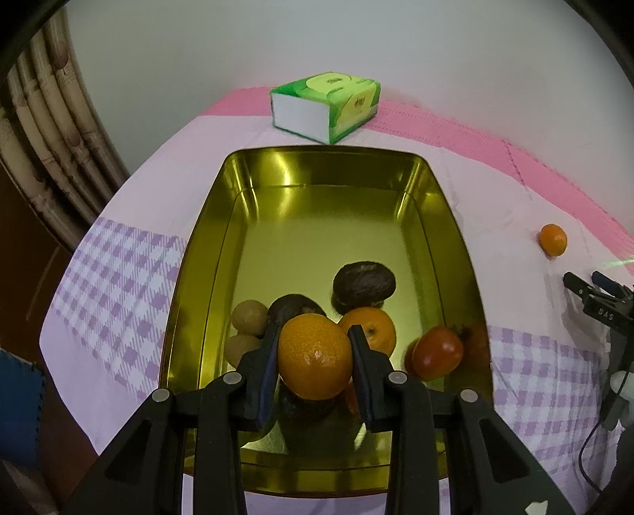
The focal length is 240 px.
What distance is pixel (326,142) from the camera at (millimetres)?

265 mm

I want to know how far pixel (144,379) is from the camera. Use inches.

5.3 in

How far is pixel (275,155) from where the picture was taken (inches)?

7.6 in

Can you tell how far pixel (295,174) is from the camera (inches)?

8.3 in

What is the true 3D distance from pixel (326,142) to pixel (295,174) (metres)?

0.090 m

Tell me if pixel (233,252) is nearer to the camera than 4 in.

no

